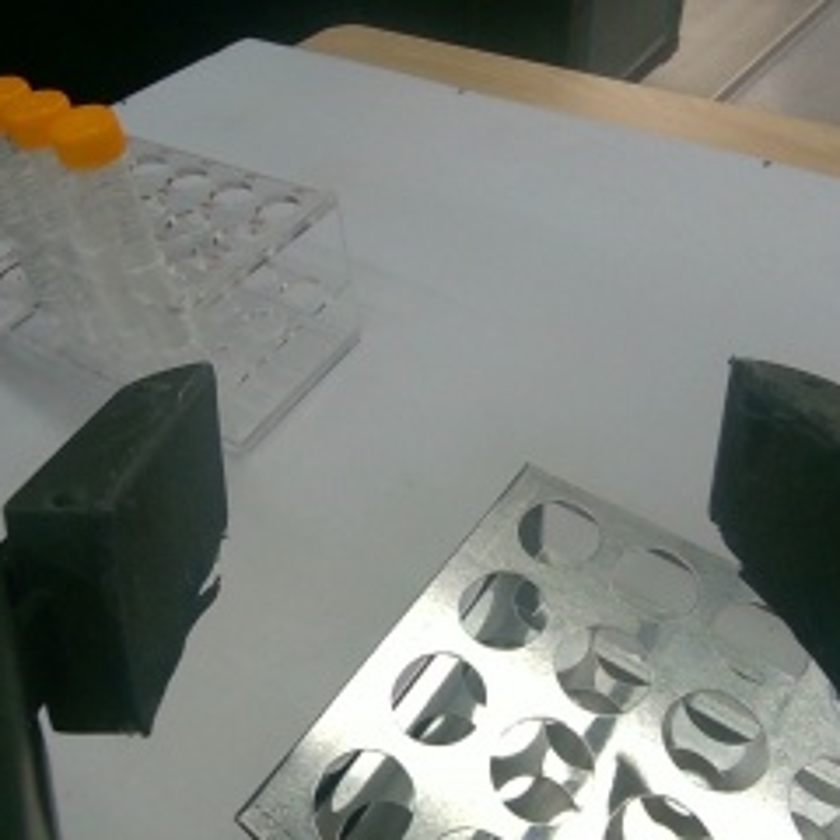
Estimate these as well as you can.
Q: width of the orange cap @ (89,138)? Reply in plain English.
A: Just about 20 millimetres.
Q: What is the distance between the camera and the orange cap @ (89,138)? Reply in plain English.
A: Close to 225 millimetres.
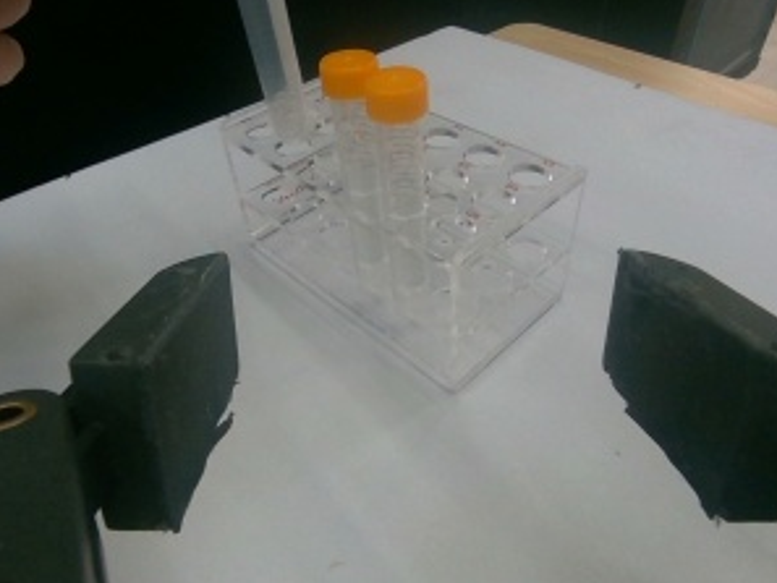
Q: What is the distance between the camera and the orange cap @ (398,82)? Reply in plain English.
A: Close to 184 millimetres.
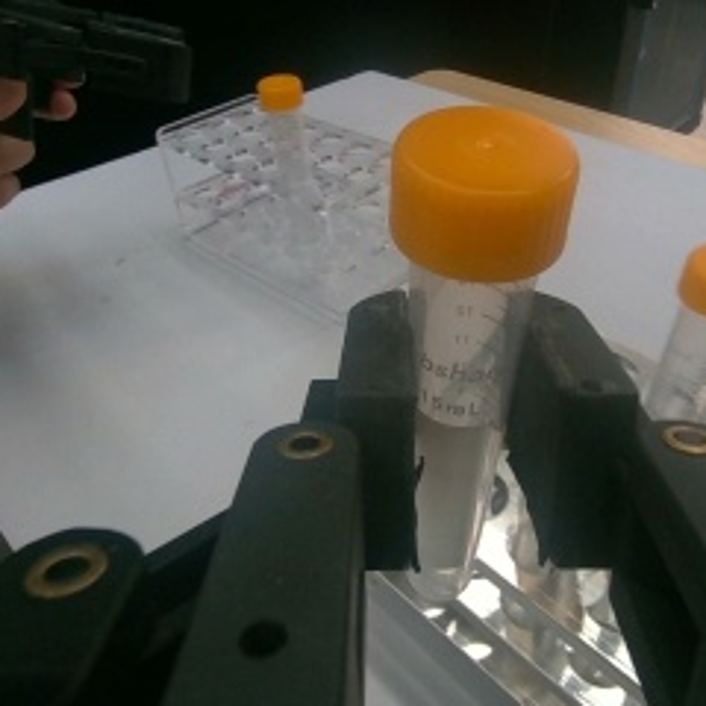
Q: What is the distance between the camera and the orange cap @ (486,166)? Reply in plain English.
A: Close to 73 millimetres.
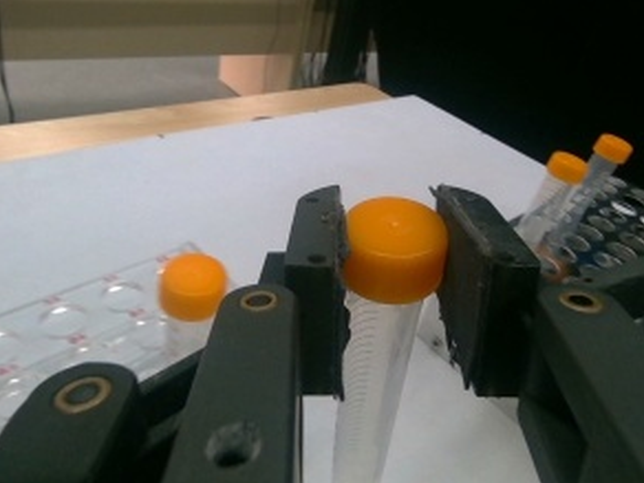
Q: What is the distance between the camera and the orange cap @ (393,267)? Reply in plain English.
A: Close to 91 millimetres.
